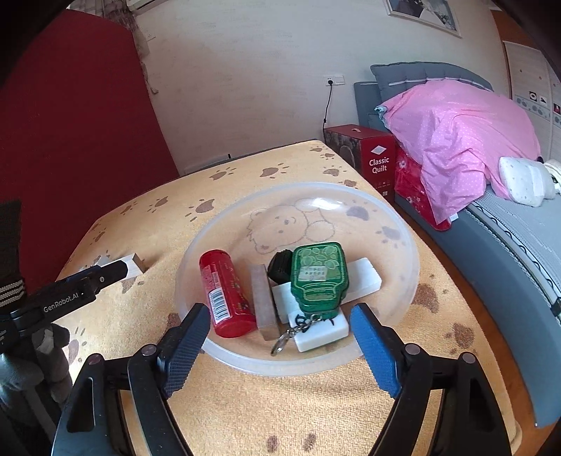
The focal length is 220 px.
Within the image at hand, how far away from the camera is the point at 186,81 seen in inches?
44.70

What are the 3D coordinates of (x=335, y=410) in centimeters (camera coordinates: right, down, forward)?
(3.6, 10.9, 11.2)

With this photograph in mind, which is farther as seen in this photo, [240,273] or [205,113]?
[205,113]

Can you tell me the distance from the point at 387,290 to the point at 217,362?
15.8 centimetres

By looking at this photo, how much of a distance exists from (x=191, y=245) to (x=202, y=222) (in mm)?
100

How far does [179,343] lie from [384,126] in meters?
1.627

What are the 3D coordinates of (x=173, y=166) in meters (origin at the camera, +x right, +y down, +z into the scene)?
(-0.850, -0.638, 1.461)

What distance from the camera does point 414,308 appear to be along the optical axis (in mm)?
153

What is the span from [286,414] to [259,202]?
23.6 cm

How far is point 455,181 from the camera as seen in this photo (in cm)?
74.0

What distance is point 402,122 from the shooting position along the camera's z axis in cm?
102.7

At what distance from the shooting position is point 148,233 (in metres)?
0.346

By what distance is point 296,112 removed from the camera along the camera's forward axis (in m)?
1.416

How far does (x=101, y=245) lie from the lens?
378 millimetres

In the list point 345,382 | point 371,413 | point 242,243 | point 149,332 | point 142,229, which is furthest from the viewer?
point 142,229

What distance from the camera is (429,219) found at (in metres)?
1.011

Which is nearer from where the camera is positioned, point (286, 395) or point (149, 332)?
point (286, 395)

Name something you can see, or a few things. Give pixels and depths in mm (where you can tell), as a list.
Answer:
- pink quilt [460,141]
- green tin [319,276]: 154 mm
- red curtain [70,141]
- red tube [227,293]: 172 mm
- thin wooden bar [264,304]: 158 mm
- wooden floor [466,297]
